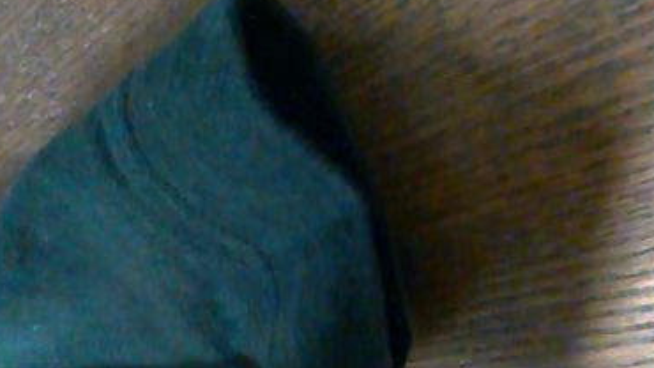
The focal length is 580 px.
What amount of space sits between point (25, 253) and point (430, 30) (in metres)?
0.087

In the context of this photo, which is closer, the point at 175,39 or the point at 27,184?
the point at 175,39

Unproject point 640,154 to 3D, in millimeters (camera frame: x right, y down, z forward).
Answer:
(34, -3, 64)

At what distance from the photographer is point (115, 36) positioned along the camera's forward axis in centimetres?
8.6

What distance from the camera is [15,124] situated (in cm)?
10.3

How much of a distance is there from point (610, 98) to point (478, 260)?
0.083 feet

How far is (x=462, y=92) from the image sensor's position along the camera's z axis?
2.70 inches

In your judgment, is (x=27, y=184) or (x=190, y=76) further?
(x=27, y=184)

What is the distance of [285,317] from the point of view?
0.281 ft

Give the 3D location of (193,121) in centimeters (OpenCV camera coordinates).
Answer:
(-1.9, -0.9, 8.1)

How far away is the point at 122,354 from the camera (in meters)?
0.109

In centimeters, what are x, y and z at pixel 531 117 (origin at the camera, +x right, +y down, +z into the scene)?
(2.3, -0.7, 6.7)

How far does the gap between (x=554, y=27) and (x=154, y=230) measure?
0.065 meters

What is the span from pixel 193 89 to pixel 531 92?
0.043 metres

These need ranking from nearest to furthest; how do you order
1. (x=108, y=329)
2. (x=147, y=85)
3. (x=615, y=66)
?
(x=615, y=66) → (x=147, y=85) → (x=108, y=329)

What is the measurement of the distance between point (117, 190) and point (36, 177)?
1.9cm

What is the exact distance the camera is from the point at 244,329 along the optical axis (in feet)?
0.302

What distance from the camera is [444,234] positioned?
0.076 metres

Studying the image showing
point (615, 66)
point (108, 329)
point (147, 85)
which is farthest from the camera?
point (108, 329)

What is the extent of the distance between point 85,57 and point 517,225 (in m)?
0.069

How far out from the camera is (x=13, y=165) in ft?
0.352

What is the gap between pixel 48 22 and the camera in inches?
3.56
